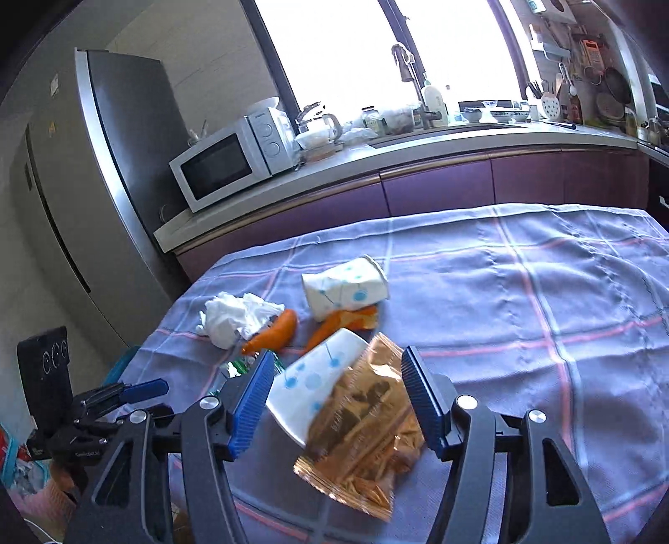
Question: From the viewpoint of this shot, is the counter at x=418, y=157 under 1 metre away? Answer yes or no. Don't guess: give null if it isn't shown.
Answer: yes

Question: Which is the more faraway one, the point at x=220, y=314 or the point at x=132, y=301? Use a full sentence.
Answer: Of the two, the point at x=220, y=314 and the point at x=132, y=301, the farther is the point at x=132, y=301.

Question: Give a pixel on the white microwave, and its distance along the optical axis in m. Don't guess: give null if it isn't shown.
Answer: x=234, y=161, 0.777 metres

Question: camera to the point at x=279, y=222 distance pls
Use a full sentence.
Answer: The point at x=279, y=222 lies at roughly 0.703 metres from the camera.

